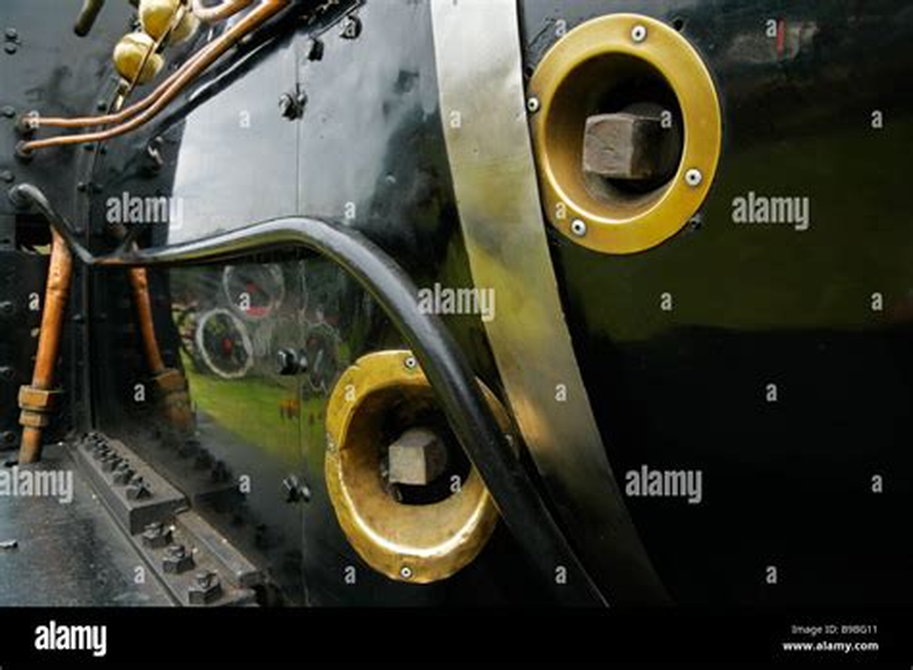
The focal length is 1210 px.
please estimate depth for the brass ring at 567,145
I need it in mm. Depth: 730 millimetres.
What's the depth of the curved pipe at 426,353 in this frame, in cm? It's about 75.6 centimetres away.
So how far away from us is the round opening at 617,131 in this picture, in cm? Maybe 69.4 centimetres.
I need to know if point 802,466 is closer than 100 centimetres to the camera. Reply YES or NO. YES
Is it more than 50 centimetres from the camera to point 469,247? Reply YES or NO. YES
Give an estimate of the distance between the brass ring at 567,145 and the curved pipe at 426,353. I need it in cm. Around 15.4 centimetres.
